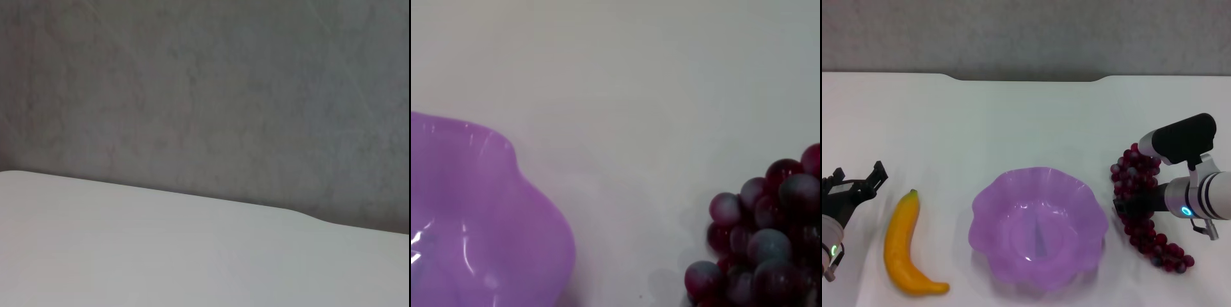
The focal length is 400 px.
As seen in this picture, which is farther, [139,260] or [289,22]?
[289,22]

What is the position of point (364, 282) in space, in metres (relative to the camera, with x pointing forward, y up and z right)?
(0.401, -0.127, 0.157)

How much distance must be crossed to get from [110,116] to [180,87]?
3.82 inches

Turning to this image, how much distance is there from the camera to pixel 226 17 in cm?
46.7

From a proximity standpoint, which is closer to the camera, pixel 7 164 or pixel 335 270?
pixel 335 270

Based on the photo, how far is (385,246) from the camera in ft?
1.59

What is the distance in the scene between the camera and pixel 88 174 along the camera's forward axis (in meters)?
0.55

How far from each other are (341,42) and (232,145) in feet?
0.58

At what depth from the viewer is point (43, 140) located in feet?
1.73

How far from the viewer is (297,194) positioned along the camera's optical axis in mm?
556

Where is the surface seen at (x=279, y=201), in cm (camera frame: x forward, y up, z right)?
(56.1, -6.6, 10.3)

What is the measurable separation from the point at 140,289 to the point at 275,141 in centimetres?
26.7

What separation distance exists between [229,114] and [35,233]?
0.26 m

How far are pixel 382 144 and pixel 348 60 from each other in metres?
0.12

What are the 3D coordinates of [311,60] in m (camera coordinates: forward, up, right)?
(0.482, 0.110, 0.126)

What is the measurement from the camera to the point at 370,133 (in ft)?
1.69

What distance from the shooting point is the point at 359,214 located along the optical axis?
56.9cm

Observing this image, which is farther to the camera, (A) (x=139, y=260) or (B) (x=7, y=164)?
(B) (x=7, y=164)

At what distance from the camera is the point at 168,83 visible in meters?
0.49

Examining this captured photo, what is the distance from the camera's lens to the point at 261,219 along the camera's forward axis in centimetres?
50.3

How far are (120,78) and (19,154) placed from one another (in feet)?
0.57
